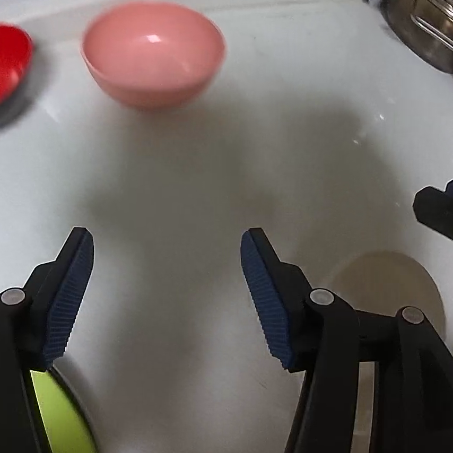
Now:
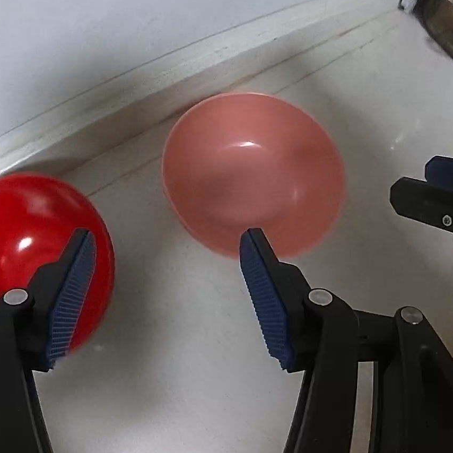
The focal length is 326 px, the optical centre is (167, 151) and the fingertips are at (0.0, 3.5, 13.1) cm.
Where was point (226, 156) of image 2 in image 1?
[140, 45]
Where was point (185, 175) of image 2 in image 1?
[102, 46]
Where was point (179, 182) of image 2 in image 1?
[96, 47]
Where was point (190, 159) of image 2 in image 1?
[109, 38]
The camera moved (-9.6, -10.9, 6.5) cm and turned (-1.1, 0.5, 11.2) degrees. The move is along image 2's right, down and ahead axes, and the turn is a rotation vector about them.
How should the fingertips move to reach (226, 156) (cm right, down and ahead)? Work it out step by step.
Same point in image 1: (140, 45)
Lens distortion: small
With the camera's turn undone = (140, 45) rotated by (1.1, -0.5, -11.2) degrees = (116, 46)
Disparity in x = 116 - 226 = -110 px
Pixels from centre = 116 - 167 = -51 px
Depth = (focal length · move right - pixels from centre · move ahead) / disparity = (326 · (-9.6) - (-51) · 6.5) / (-110) = (-3129.6 - (-331.5)) / (-110) = -2798.1 / (-110) = 25.4 cm
Right of the camera = (x - centre x) · depth / focal length = (226 - 167) · 25.4 / 326 = 4.6 cm
Down from the camera = (y - centre y) · depth / focal length = (156 - 151) · 25.4 / 326 = 0.4 cm
From the fingertips = (right, down, depth) - fingertips = (4.6, 0.4, 25.4) - (0.0, 3.5, 13.1) = (4.6, -3.1, 12.3) cm
Would closing now pinch that exact spot? no
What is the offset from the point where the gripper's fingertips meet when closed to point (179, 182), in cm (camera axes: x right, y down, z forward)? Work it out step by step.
Same point in image 1: (96, 47)
Lens distortion: small
With the camera's turn undone = (96, 47) rotated by (1.1, -0.5, -11.2) degrees = (73, 56)
Disparity in y = 56 - 182 = -126 px
Pixels from centre = 56 - 151 = -95 px
Depth = (focal length · move down - pixels from centre · move ahead) / disparity = (326 · (-10.9) - (-95) · 6.5) / (-126) = (-3553.4 - (-617.5)) / (-126) = -2935.9 / (-126) = 23.3 cm
Right of the camera = (x - centre x) · depth / focal length = (179 - 167) · 23.3 / 326 = 0.9 cm
Down from the camera = (y - centre y) · depth / focal length = (182 - 151) · 23.3 / 326 = 2.2 cm
From the fingertips = (right, down, depth) - fingertips = (0.9, 2.2, 23.3) - (0.0, 3.5, 13.1) = (0.9, -1.3, 10.2) cm
Would closing now pinch that exact spot? no
